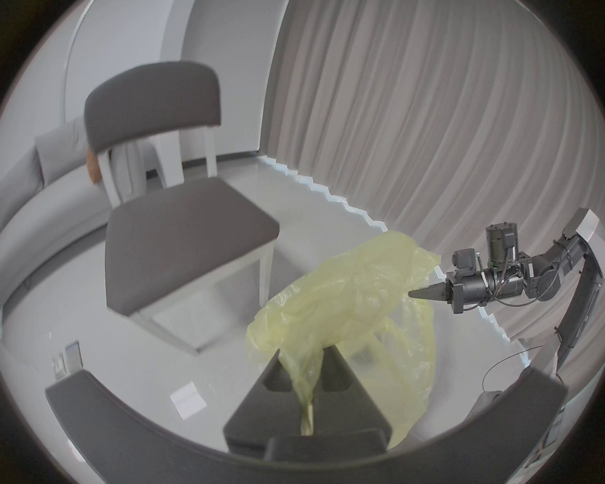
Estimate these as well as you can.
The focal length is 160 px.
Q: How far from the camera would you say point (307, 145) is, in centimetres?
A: 145.6 cm
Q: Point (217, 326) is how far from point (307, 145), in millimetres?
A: 1612 mm
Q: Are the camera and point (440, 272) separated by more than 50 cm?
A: yes
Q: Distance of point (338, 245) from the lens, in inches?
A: 41.1 in
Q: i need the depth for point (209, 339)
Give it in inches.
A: 20.1 in
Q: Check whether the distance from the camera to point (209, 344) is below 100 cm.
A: yes
